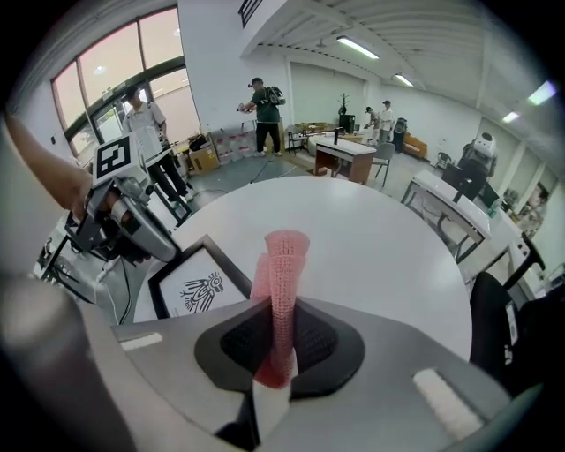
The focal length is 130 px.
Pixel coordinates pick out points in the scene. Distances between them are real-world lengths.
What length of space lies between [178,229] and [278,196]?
21.0 centimetres

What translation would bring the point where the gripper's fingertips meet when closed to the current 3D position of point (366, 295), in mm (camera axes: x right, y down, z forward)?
(100, 17, 15)

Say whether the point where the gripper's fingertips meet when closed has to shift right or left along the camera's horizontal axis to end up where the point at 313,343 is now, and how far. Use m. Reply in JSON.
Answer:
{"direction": "right", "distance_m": 0.029}

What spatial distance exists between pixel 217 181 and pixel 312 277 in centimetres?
239.0

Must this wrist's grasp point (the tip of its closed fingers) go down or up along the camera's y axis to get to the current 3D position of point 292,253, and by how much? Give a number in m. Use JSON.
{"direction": "up", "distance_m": 0.038}

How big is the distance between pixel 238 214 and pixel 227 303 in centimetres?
15.7

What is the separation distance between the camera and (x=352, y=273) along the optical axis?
14.1cm

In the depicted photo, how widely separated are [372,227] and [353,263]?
3.07 inches

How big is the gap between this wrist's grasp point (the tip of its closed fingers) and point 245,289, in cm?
3.9

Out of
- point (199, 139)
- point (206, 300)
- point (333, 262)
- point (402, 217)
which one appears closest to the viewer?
point (206, 300)

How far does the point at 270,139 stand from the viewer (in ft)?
9.387

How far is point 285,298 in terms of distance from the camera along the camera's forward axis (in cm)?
8.0

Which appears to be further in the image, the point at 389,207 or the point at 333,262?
the point at 389,207

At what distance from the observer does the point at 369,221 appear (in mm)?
192

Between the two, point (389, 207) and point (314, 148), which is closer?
point (389, 207)

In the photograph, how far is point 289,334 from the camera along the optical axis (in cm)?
8.2

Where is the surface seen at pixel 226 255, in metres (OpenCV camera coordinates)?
(-0.068, 0.032, 0.160)

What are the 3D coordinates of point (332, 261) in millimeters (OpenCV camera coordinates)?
(63, 38, 156)

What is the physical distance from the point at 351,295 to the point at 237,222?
0.196m

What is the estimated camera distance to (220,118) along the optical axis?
2.412 m

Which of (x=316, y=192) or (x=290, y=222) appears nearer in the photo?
(x=290, y=222)

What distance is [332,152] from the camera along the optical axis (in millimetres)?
1303

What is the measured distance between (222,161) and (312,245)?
322.8 cm

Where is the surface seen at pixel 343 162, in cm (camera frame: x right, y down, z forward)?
(76.9, -82.7, 143.9)

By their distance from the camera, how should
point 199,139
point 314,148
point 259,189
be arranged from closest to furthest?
1. point 259,189
2. point 199,139
3. point 314,148

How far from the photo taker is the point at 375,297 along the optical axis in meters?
0.119

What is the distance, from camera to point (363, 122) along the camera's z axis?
140.07 inches
